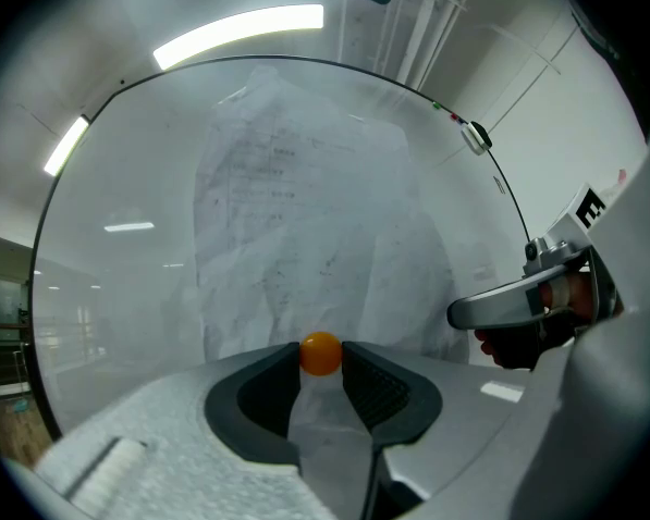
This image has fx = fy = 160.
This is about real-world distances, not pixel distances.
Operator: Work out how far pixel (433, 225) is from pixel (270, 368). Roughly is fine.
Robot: 219 millimeters
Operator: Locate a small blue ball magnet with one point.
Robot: I don't see the small blue ball magnet anywhere in the frame.
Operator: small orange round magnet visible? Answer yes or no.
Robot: yes
